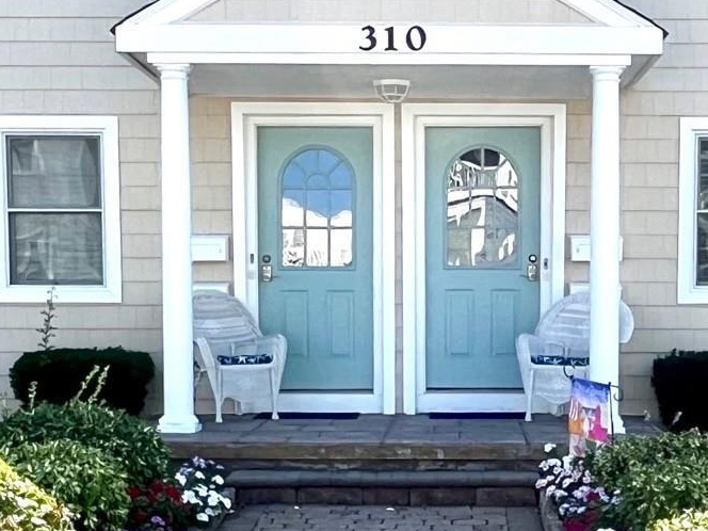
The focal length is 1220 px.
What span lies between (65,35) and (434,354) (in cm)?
353

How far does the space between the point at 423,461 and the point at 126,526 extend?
7.97 ft

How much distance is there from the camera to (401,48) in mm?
7597

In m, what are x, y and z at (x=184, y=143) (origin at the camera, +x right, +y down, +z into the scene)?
(-1.10, -0.80, 8.10)

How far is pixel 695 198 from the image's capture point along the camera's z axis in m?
8.77

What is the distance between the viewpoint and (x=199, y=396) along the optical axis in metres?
8.91

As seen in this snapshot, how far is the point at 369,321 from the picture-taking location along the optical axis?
909cm

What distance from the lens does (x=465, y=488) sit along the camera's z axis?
24.4ft

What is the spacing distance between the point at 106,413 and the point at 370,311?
2.87 meters

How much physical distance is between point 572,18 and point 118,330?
394cm

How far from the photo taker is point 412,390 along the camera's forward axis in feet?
29.5

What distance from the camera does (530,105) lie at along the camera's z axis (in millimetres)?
8906

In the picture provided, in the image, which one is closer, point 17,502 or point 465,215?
point 17,502

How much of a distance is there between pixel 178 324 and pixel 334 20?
88.8 inches

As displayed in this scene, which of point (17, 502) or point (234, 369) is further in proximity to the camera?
point (234, 369)

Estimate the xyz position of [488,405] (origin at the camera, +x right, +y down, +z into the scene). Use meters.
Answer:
(1.01, 1.05, 8.99)

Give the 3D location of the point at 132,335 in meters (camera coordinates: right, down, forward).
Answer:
(-1.61, 0.52, 8.98)

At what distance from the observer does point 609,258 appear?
7935mm

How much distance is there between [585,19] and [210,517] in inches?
149

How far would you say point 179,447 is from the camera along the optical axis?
7818 millimetres
